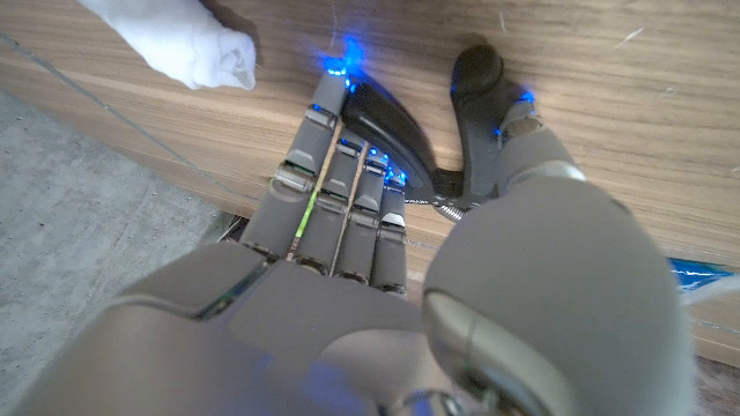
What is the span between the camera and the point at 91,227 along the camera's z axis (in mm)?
489

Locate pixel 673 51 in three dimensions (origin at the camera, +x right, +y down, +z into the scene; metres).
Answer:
(0.097, -0.050, 0.083)

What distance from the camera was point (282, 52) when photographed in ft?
0.443

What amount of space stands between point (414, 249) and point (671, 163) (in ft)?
1.128

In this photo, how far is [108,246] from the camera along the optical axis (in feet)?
1.715

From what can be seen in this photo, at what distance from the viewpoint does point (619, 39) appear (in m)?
0.085

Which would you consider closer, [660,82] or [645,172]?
[660,82]

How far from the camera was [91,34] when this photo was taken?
17.3 cm

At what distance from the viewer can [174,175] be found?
515mm

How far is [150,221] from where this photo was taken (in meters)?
0.590

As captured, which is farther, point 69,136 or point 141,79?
point 69,136

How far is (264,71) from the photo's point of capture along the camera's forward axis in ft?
0.502

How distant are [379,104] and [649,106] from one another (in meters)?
0.110

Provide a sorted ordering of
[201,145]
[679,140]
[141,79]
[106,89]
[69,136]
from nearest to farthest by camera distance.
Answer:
1. [679,140]
2. [141,79]
3. [106,89]
4. [201,145]
5. [69,136]

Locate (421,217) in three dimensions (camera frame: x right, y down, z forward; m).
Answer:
(0.054, 0.001, 0.295)

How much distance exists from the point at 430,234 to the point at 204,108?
0.893ft

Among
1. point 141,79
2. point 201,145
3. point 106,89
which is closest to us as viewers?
point 141,79

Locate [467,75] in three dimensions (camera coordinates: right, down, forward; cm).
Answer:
(3.7, -5.2, 10.2)

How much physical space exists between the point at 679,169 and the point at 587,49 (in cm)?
8.7

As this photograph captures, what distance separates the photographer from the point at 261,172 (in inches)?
12.87

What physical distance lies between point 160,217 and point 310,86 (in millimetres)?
661

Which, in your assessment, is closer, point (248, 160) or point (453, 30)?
point (453, 30)

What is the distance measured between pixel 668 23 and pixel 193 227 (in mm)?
860
